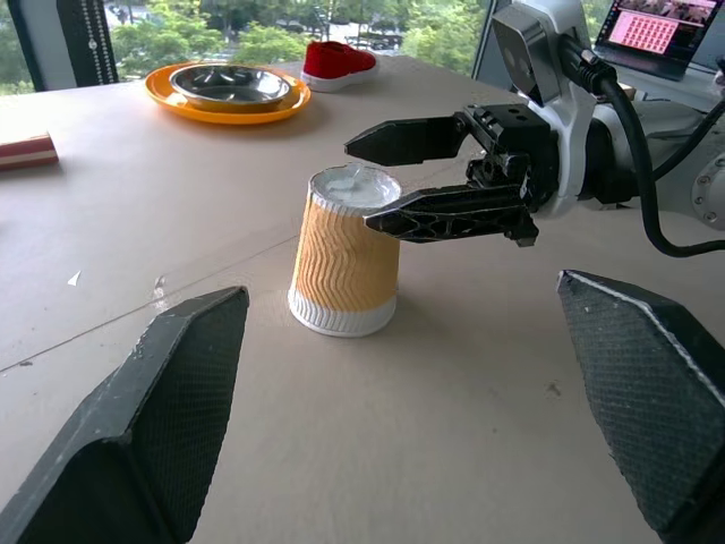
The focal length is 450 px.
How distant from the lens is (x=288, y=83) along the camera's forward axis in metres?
0.57

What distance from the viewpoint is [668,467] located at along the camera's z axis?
0.06 meters

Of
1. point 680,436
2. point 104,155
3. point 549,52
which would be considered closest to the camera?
point 680,436

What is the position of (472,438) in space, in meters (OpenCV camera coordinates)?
(0.058, 0.088, 0.240)

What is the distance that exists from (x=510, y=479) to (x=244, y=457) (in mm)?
132

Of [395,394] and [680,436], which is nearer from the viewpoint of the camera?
[680,436]

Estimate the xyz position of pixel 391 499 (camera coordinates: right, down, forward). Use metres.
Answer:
(0.012, 0.106, 0.208)

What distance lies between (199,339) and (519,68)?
0.22m

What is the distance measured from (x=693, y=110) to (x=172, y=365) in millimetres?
306

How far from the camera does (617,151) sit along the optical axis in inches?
9.48

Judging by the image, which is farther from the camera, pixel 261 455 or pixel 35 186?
pixel 35 186

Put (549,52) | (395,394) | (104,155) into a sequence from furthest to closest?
1. (104,155)
2. (395,394)
3. (549,52)

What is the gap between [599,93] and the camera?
0.20 metres

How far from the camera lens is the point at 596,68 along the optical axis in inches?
7.45

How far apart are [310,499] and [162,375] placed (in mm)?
166

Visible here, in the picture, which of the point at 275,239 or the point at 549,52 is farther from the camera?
the point at 275,239

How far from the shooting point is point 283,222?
381 millimetres

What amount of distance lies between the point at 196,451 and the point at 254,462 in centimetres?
15.8

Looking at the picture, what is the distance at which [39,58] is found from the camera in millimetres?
738

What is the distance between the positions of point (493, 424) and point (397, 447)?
58 mm

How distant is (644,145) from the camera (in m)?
0.19

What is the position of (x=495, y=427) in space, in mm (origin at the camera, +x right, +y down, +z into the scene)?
(72, 85, 247)

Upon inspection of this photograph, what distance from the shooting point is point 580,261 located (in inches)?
15.09
